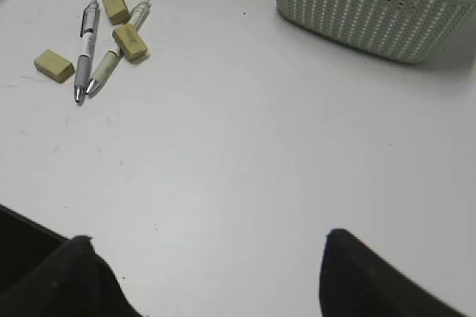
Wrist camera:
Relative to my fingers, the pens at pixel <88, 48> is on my left.
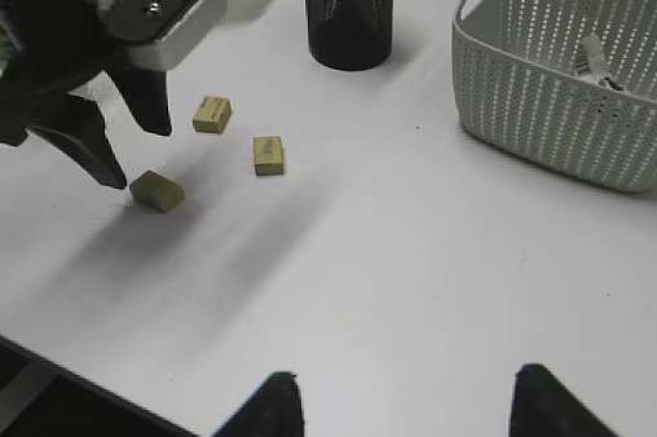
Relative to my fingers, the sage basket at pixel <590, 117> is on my right.
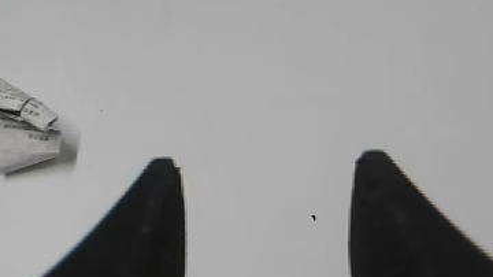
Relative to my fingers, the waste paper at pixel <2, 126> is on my left.
